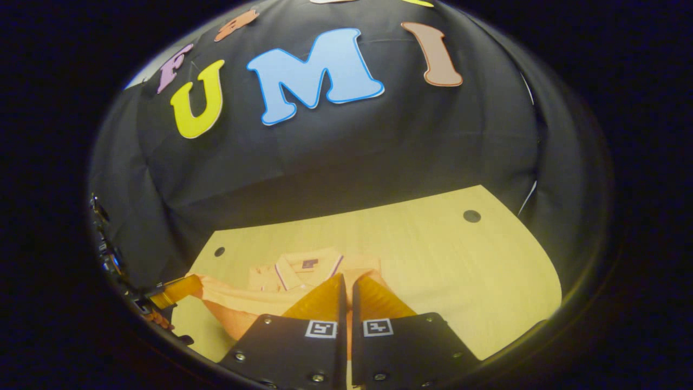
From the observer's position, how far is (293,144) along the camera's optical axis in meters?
0.430

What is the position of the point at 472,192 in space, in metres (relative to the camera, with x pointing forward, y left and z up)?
(0.467, -0.417, 0.027)

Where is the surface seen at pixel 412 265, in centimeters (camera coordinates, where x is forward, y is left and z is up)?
(32.1, -13.8, -15.7)

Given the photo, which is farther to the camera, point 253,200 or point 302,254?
point 253,200

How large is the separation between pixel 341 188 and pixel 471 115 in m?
0.483

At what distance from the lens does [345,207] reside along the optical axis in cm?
53.7

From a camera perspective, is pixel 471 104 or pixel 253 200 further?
pixel 253 200

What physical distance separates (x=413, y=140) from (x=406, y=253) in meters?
0.328

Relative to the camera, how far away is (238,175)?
47.6 centimetres

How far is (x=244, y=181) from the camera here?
1.595ft

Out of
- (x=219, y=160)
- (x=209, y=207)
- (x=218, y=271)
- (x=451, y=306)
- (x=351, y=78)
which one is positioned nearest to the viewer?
(x=451, y=306)

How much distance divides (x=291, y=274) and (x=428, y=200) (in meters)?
0.453

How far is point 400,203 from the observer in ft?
1.694

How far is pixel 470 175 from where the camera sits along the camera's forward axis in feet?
1.534

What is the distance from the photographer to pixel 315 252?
0.403 m

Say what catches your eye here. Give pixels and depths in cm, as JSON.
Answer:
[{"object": "shirt", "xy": [292, 274], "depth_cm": 35.1}]

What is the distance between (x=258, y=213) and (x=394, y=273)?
1.607 feet

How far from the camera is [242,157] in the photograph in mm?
446
